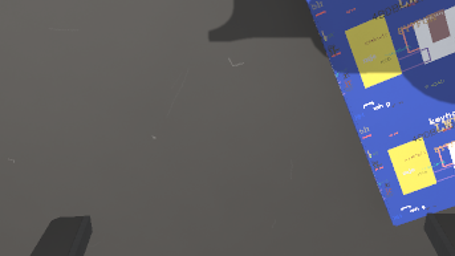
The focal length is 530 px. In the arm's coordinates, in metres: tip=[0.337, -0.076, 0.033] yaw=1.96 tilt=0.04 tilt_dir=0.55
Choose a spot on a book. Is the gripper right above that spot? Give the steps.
Book: at (429, 17)
Spot straight below the gripper: (240, 38)
Gap right in the image ≈ 0.072 m
Gap up in the image ≈ 0.012 m
Image right, in the arm's axes = (cos(yaw), sin(yaw)) = (cos(1.96), sin(1.96)) = (-0.379, 0.925)
Image up, in the arm's axes = (-sin(yaw), cos(yaw)) = (-0.925, -0.379)
Move = gap right × image right + gap up × image up = 0.072 × (-0.379, 0.925) + 0.012 × (-0.925, -0.379) = (-0.038, 0.062) m
New position = tip + move = (0.337, -0.076) + (-0.038, 0.062) = (0.299, -0.014) m
Length of the move = √((-0.038)² + 0.062²) = 0.073 m
Lined up (within 0.02 m)? 0.073 ≥ 0.02, so no
